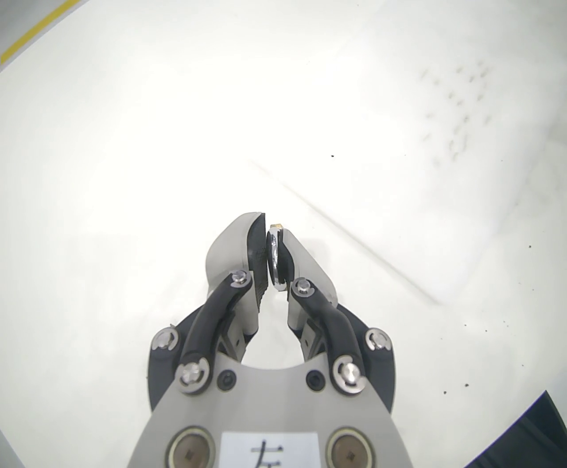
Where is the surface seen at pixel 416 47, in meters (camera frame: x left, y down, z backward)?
(-0.131, -0.172, -0.180)

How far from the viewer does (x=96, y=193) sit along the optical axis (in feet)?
0.576

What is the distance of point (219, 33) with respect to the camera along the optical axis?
0.604 ft

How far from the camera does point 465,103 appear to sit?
175mm

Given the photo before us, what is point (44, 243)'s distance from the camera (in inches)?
6.83

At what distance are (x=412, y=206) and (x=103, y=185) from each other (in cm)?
26.2

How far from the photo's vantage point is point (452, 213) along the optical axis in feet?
0.559

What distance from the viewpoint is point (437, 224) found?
0.170 metres

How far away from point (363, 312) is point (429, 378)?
8.0cm

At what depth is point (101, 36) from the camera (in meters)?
0.187

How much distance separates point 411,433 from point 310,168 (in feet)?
0.776

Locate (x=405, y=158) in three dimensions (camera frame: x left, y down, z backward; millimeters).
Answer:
(-109, -63, -173)

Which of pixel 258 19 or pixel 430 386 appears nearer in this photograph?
pixel 430 386

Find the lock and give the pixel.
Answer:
(275, 260)

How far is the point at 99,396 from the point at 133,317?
0.077 meters

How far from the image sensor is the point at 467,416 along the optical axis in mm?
162
